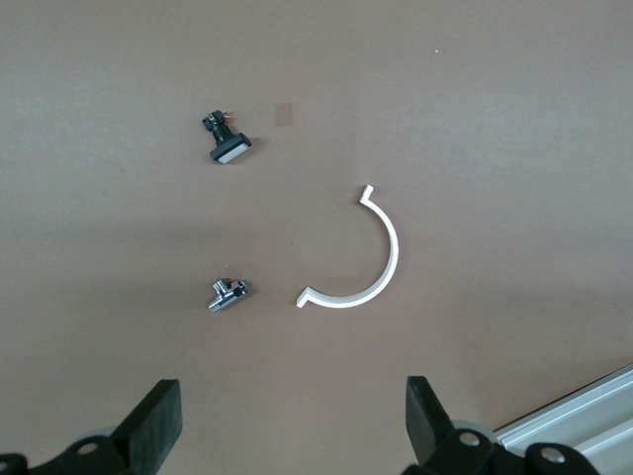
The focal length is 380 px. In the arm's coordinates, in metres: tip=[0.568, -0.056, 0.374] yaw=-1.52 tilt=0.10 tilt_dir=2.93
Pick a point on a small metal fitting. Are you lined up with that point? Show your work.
Small metal fitting: at (229, 292)
Spot straight below the gripper: (319, 236)
Offset right in the picture ≈ -0.126 m
Offset up in the picture ≈ -0.073 m
Picture right, in the arm's axes = (cos(yaw), sin(yaw)) = (cos(-1.52), sin(-1.52)) = (0.051, -0.999)
Picture up, in the arm's axes = (-sin(yaw), cos(yaw)) = (0.999, 0.051)
Move = offset right · picture right + offset up · picture up = -0.126 · (0.051, -0.999) + (-0.073) · (0.999, 0.051) = (-0.079, 0.122) m
Target = tip + move = (0.568, -0.056) + (-0.079, 0.122) = (0.489, 0.066) m
Length of the move = √((-0.079)² + 0.122²) = 0.145 m
Lined up (within 0.02 m)? 0.145 ≥ 0.02, so no
